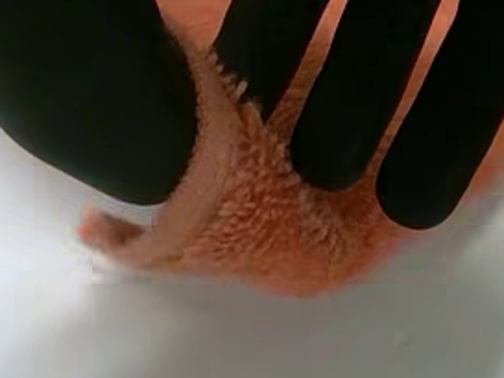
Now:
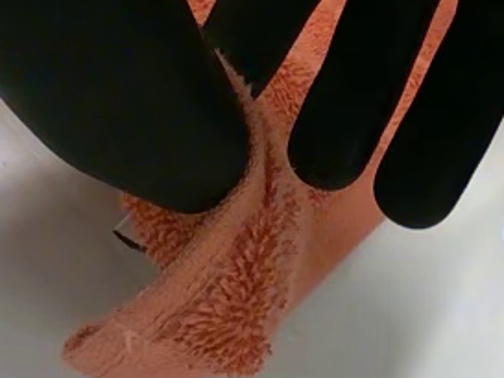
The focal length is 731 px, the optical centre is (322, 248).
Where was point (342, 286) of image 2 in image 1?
out of view
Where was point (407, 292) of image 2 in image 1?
out of view
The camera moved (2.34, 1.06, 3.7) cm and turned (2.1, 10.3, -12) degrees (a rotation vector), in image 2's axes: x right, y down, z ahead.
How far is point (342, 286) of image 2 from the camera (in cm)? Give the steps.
In image 1: out of view, so can't triangulate
Depth by eye ≈ 19.7 cm
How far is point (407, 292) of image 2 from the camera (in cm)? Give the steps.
In image 1: out of view, so can't triangulate
Depth by eye ≈ 21.1 cm
